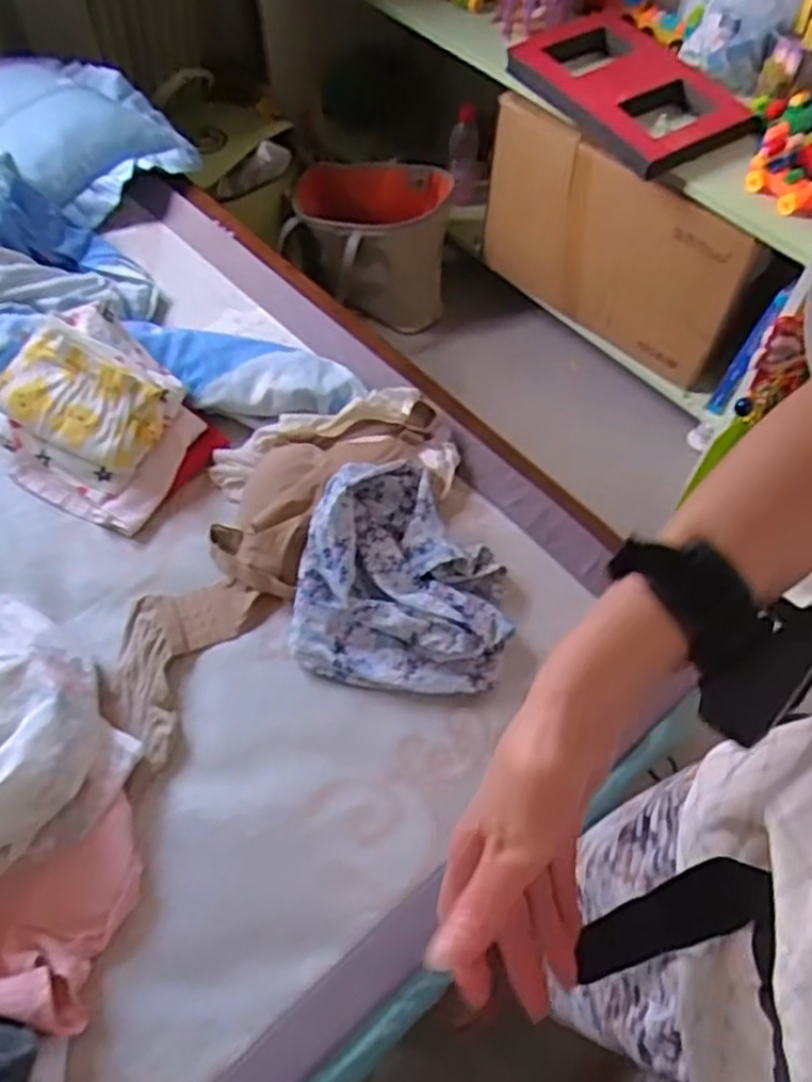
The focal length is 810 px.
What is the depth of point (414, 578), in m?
0.779
